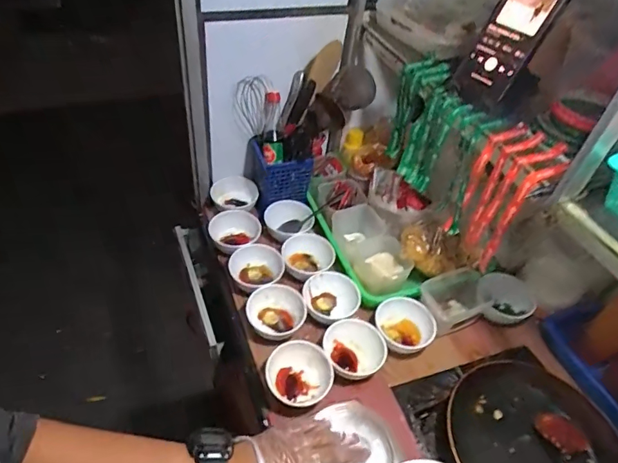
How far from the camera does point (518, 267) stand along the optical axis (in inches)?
32.47

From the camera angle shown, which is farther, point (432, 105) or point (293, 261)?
point (293, 261)

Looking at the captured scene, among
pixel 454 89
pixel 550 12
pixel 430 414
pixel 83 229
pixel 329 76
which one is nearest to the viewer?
pixel 550 12

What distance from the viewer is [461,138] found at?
0.607m

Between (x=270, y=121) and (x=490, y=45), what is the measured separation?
1.334 feet

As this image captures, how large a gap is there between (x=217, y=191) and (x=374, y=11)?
448 mm

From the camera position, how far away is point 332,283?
0.782 metres

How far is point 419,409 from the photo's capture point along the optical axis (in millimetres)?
676

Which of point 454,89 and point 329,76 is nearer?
point 454,89

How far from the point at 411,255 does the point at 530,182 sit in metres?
0.276

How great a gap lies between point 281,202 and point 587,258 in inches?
21.61

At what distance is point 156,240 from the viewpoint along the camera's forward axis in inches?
41.91

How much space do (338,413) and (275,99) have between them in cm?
53.8

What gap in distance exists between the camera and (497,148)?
55.4 centimetres

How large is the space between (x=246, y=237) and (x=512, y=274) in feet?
1.643

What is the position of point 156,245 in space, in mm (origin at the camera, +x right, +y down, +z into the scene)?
(-372, 35, 1074)

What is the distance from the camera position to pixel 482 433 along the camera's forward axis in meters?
0.652

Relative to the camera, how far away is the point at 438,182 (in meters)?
0.772

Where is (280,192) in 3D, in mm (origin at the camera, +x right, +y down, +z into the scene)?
(-57, -78, 890)

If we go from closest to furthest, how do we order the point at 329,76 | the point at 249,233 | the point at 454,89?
the point at 454,89 < the point at 329,76 < the point at 249,233

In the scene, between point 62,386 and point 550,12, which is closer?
point 550,12

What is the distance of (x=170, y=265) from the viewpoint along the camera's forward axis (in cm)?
109.5

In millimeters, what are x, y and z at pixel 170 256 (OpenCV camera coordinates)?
(-342, 61, 1084)
